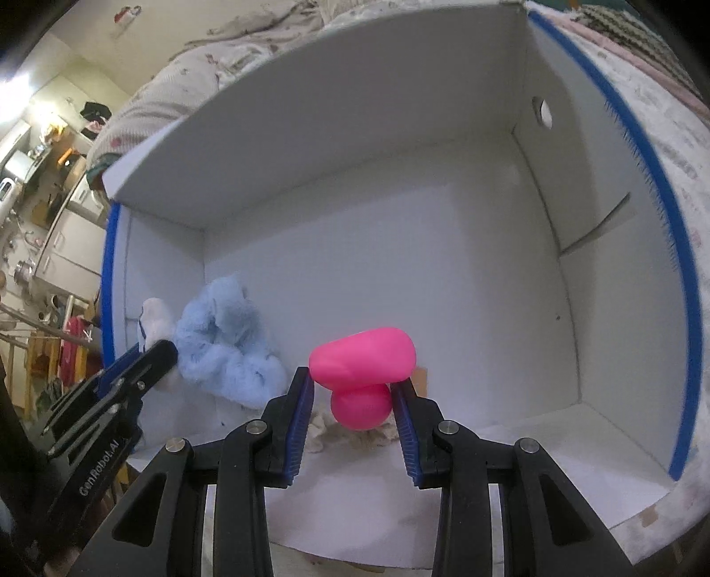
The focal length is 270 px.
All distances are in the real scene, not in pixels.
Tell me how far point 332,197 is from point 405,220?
6.5 cm

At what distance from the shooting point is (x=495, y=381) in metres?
0.16

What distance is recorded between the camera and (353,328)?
0.20 metres

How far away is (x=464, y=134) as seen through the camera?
0.552ft

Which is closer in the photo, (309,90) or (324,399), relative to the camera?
(309,90)

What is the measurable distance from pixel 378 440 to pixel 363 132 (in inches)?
8.42

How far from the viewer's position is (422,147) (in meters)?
0.19

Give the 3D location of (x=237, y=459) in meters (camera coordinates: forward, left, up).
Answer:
(0.061, 0.031, -0.041)

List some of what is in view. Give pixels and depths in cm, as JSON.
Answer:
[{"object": "squishy toy", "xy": [362, 355], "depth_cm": 9.9}]

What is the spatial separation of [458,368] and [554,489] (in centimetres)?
12.4

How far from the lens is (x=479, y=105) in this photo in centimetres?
13.6

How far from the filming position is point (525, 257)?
156mm

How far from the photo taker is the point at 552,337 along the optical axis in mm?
147

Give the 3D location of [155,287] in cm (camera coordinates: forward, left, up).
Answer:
(20.4, 18.1, 1.9)

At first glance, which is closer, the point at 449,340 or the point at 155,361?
the point at 155,361

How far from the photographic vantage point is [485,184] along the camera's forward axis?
16.7 centimetres

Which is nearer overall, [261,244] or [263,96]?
[263,96]

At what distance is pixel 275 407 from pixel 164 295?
200 mm
